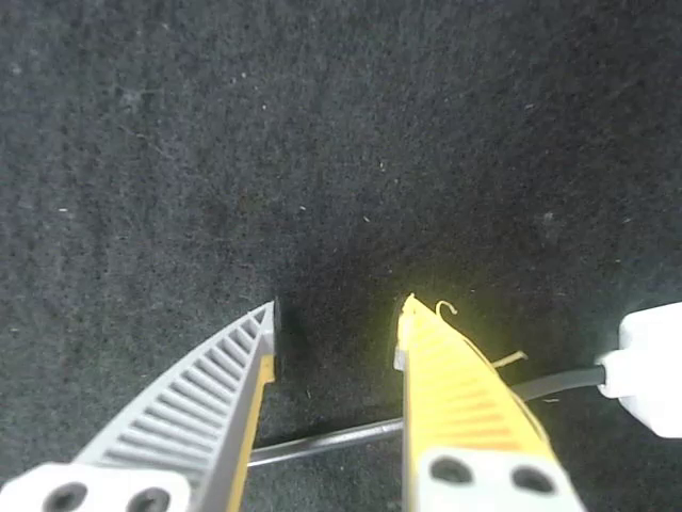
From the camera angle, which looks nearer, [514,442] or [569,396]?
[514,442]

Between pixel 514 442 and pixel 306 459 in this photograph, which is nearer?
pixel 514 442

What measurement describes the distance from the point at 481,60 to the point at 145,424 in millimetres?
106

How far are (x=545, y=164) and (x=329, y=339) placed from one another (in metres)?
0.070

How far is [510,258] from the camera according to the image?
0.407 ft

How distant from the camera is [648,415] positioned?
0.119 meters

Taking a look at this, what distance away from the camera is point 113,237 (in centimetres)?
12.1

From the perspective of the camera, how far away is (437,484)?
0.070 metres

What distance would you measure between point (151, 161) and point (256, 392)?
0.060m

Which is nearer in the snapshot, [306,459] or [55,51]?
[55,51]

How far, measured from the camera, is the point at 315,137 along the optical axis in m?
0.118

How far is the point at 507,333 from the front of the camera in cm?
12.8

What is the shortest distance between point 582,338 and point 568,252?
2.4 centimetres

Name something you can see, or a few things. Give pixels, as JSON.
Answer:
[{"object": "black cord", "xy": [321, 440]}]

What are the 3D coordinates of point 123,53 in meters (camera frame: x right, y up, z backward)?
(-0.048, 0.046, -0.114)

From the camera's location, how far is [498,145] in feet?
0.390

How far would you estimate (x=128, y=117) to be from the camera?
116 millimetres

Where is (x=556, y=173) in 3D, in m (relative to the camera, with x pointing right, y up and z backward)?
(0.056, 0.019, -0.120)
